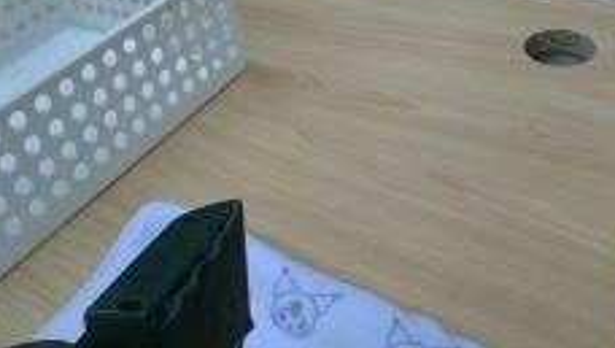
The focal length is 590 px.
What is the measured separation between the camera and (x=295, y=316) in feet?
0.766

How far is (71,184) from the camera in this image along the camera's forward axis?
1.114ft

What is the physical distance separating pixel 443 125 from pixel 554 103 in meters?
0.071

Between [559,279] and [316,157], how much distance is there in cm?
15.6

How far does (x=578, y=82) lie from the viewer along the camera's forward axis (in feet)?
1.184

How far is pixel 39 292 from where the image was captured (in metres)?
0.310

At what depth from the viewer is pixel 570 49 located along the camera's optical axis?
0.390 m

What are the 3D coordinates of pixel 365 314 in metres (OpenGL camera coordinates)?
(0.023, -0.054, -0.225)

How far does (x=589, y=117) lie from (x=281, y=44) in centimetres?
23.4

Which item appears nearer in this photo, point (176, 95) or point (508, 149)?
point (508, 149)

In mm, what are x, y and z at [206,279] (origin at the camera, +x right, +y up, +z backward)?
(-13, -14, -82)

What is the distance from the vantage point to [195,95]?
0.398 m

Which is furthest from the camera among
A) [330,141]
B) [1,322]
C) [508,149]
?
[330,141]

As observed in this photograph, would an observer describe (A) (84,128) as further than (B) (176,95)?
No

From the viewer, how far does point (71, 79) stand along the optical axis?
31.8cm

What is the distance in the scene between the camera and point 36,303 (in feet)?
1.002

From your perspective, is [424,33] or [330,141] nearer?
[330,141]

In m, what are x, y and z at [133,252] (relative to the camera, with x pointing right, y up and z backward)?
(-0.076, -0.035, -0.271)

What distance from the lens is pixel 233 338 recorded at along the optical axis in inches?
3.62

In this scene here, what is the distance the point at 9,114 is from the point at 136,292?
0.836 ft

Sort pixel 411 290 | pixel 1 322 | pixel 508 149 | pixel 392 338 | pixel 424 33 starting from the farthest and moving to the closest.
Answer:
pixel 424 33
pixel 508 149
pixel 1 322
pixel 411 290
pixel 392 338

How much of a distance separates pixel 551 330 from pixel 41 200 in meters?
0.263

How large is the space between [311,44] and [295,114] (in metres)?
0.088
